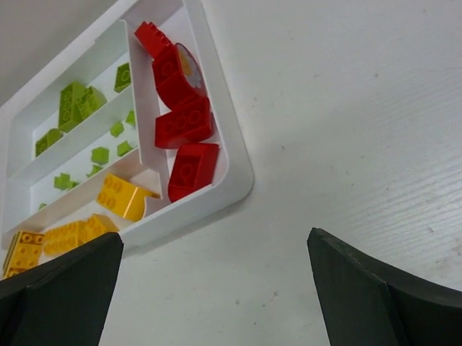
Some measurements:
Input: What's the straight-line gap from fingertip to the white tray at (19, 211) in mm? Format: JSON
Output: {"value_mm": 415}
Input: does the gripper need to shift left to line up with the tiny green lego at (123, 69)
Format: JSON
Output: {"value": true}
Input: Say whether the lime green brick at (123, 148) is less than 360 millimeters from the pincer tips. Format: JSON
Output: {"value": true}
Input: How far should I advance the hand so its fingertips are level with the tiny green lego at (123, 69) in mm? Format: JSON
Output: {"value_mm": 277}
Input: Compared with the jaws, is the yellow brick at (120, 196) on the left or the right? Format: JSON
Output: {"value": "left"}
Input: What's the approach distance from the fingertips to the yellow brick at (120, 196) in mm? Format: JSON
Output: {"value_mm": 111}
